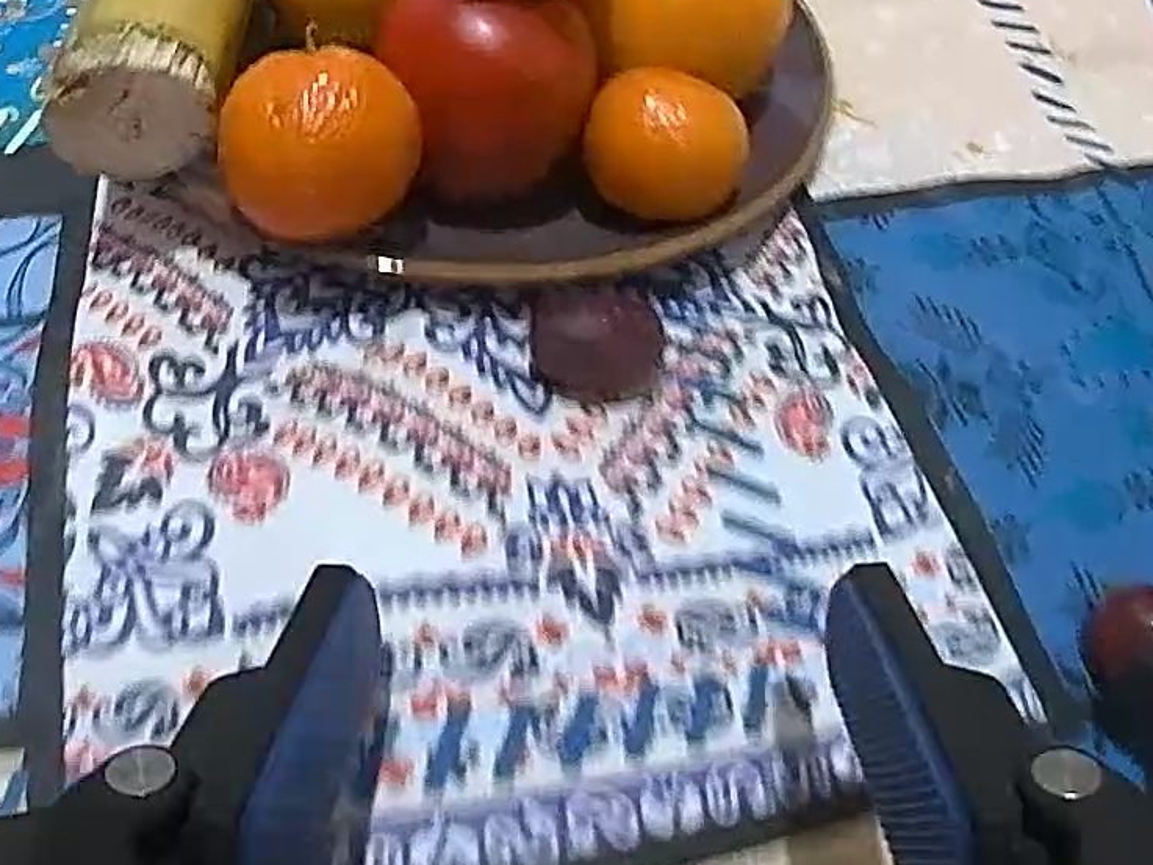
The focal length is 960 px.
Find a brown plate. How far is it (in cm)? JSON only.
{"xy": [772, 177], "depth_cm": 21.4}
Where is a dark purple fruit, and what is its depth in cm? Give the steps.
Location: (599, 341)
Opposite edges: (529, 347), (665, 340)
Span in pixels = √((665 - 529)² + (347 - 340)²) = 136 px
Real span ≈ 2.6 cm
Distance = focal length · real span / span in pixels = 960 · 2.6 / 136 = 18.4 cm
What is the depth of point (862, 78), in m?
0.26
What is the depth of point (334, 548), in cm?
15.2
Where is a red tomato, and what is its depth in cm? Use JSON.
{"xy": [485, 83], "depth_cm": 17.7}
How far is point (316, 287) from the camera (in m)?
0.19
